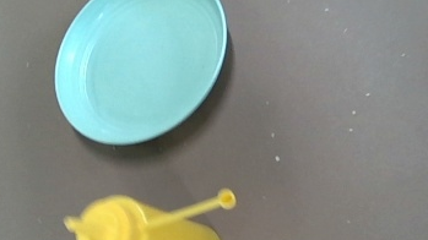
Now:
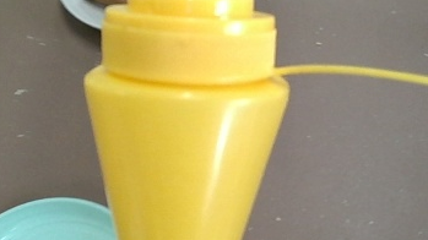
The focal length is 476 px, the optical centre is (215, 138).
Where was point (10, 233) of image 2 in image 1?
[92, 25]
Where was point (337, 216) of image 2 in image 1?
out of view
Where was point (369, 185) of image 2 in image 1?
out of view
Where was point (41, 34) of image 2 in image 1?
out of view
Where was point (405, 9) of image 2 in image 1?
out of view
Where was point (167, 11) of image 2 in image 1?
moved
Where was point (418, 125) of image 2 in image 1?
out of view
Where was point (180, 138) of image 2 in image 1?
out of view
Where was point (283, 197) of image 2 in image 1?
out of view
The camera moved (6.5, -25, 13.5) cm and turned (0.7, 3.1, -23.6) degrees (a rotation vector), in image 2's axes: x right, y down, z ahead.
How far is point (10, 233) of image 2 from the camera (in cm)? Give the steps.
Match in image 1: (92, 25)
Lens distortion: small
Without the rotation = (92, 25) rotated by (-0.7, -3.1, 23.6) degrees = (121, -16)
Shift in y = -16 − 233 = -249 px
Pixels from centre = -16 − 138 = -154 px
Depth = (focal length × move down − pixels from centre × move ahead) ÷ shift = (476 × (-25) − (-154) × 13.5) ÷ (-249) = (-11900 − (-2079)) ÷ (-249) = -9821 ÷ (-249) = 39.4 cm
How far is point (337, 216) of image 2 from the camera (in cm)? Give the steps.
Match in image 1: out of view, so can't triangulate
Depth ≈ 37.2 cm
